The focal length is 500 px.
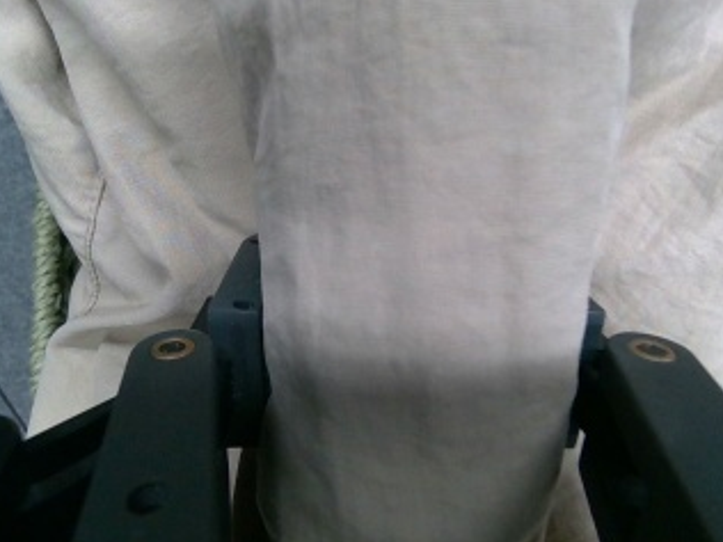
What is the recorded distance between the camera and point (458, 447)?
72 mm

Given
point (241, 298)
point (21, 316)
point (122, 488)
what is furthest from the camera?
point (21, 316)

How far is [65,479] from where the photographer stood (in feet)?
0.212

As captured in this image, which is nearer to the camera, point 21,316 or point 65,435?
point 65,435

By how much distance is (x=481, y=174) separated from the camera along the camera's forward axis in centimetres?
6.6

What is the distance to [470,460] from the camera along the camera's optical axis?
7.2 cm

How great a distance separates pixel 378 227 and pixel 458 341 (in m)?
0.019

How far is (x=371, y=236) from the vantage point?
6.8 cm

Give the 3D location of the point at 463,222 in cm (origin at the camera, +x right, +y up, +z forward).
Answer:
(1.4, 0.6, 6.7)

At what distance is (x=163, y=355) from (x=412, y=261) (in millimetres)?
40

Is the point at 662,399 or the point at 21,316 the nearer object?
the point at 662,399

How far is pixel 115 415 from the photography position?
0.060 metres

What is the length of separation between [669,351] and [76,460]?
0.294ft

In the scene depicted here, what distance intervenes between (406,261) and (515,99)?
0.025 metres

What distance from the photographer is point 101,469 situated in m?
0.052

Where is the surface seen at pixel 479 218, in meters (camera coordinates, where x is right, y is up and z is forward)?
(0.016, 0.007, 0.067)

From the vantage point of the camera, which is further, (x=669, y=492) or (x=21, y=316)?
(x=21, y=316)

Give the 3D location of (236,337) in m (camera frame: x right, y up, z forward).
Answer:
(-0.021, -0.011, 0.081)

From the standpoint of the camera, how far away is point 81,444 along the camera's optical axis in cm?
6.8

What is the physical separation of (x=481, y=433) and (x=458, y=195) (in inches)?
1.34

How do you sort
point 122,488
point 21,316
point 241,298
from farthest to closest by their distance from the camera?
point 21,316 > point 241,298 > point 122,488

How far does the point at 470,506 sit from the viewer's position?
2.88 inches
